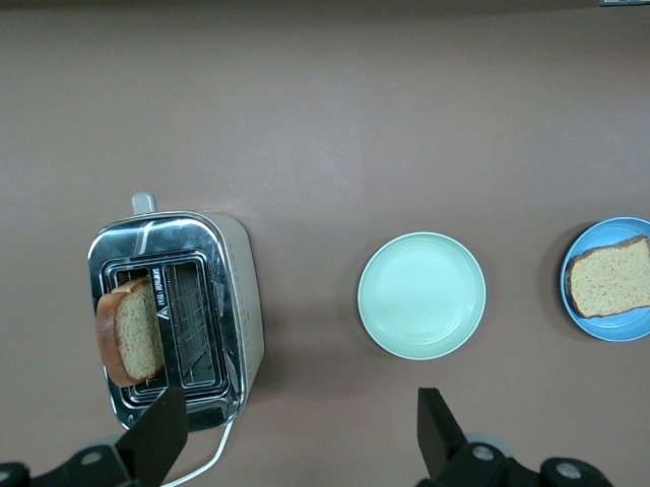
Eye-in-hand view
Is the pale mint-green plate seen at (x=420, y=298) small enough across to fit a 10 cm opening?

no

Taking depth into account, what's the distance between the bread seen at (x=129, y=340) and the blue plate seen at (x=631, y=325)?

73.0 cm or so.

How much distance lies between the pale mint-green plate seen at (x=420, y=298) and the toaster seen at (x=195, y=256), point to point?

Straight line: 35.5 cm.

